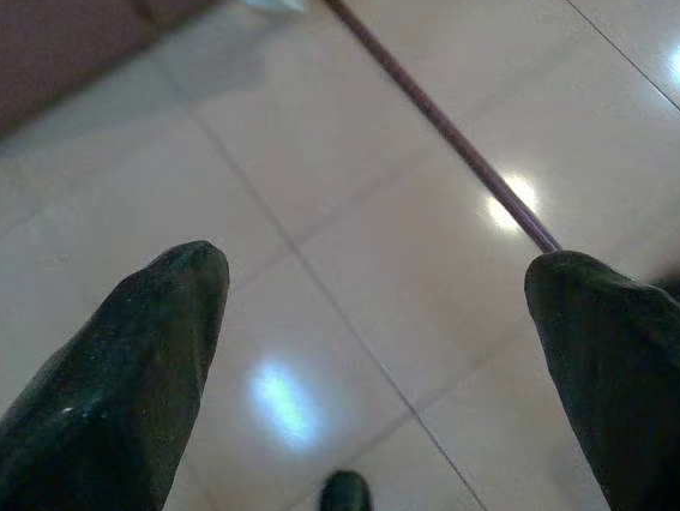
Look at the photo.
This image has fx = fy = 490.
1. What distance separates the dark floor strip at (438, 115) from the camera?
Roughly 76.5 cm.
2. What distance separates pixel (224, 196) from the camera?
Roughly 76.6 cm.
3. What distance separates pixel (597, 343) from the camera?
Roughly 7.6 cm.
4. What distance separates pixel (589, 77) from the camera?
Roughly 77.0 cm.
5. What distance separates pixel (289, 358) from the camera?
Roughly 68.5 cm.
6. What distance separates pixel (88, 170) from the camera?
Roughly 80.1 cm.
